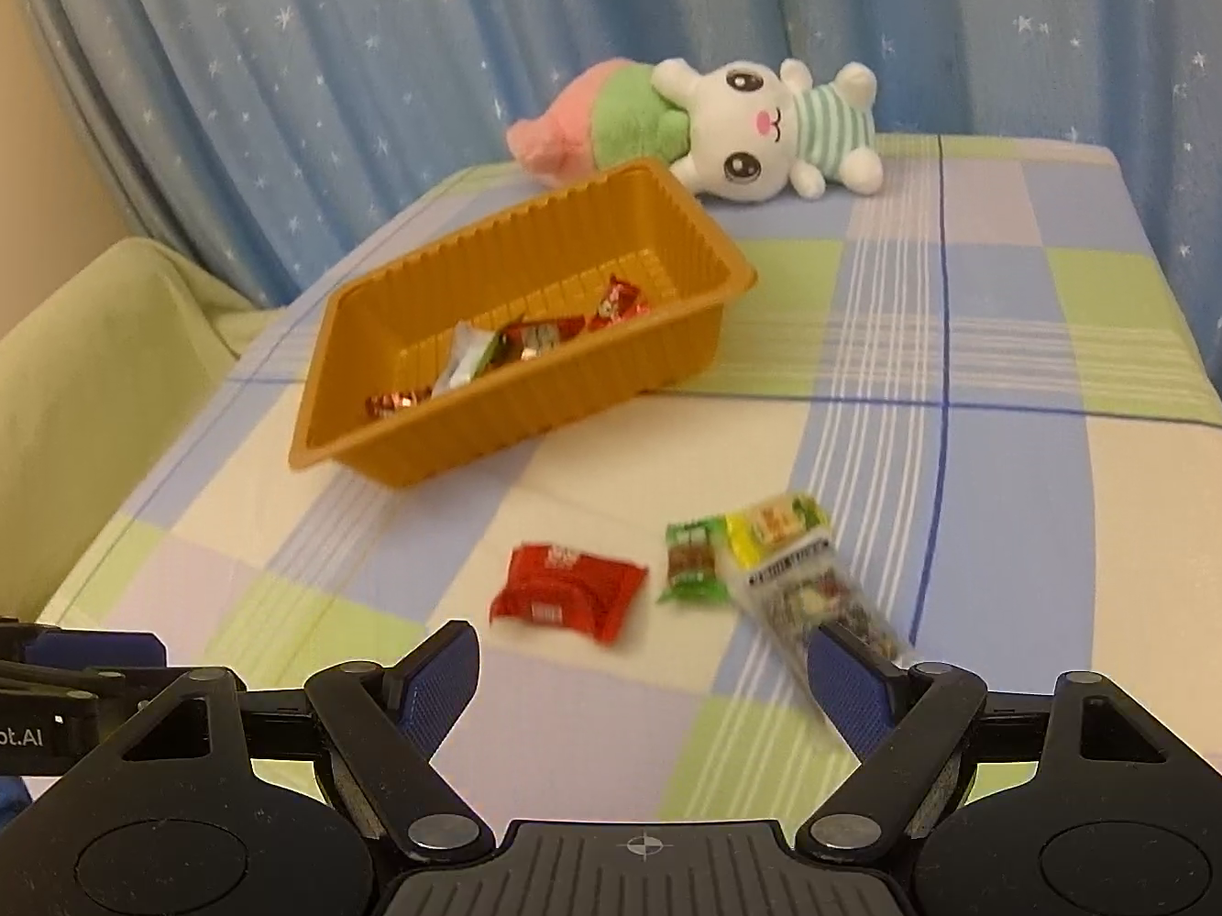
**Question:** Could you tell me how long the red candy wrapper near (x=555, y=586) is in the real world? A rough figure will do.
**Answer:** 2 in

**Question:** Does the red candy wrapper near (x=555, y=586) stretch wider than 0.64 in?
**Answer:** yep

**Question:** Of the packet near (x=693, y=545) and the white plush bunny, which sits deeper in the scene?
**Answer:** the white plush bunny

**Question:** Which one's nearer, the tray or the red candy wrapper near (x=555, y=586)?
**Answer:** the red candy wrapper

